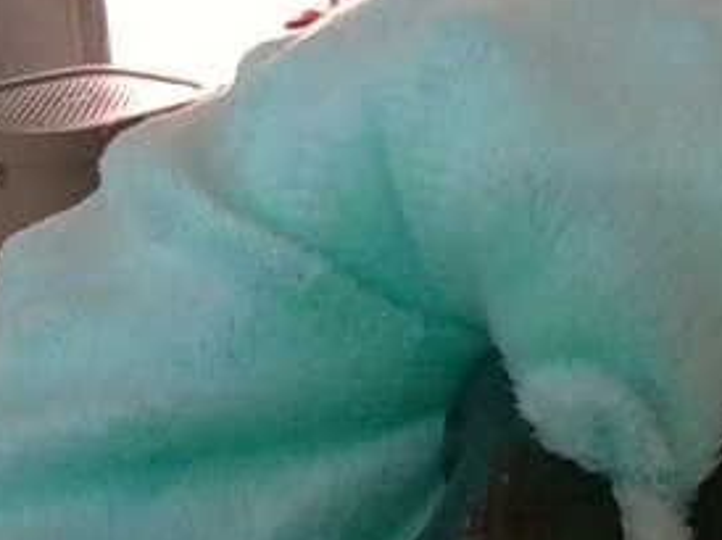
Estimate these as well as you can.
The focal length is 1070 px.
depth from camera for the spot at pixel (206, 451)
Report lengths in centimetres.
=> 9.2 centimeters
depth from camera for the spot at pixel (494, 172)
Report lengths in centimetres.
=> 7.6 centimeters
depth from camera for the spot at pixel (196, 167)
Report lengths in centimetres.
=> 10.7 centimeters
